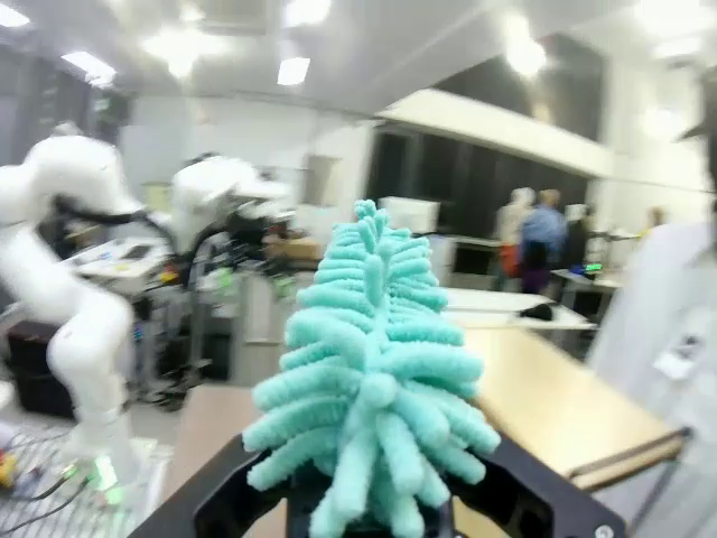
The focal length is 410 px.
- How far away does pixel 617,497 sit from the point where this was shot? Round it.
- about 0.5 metres
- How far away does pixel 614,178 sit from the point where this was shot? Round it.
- about 5.8 metres
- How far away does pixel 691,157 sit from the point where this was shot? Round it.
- about 4.0 metres
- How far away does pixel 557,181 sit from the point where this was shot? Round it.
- about 6.6 metres
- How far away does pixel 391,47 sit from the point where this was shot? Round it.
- about 2.8 metres
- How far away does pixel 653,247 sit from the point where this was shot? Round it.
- about 0.6 metres
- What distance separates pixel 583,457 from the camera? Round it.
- about 0.3 metres
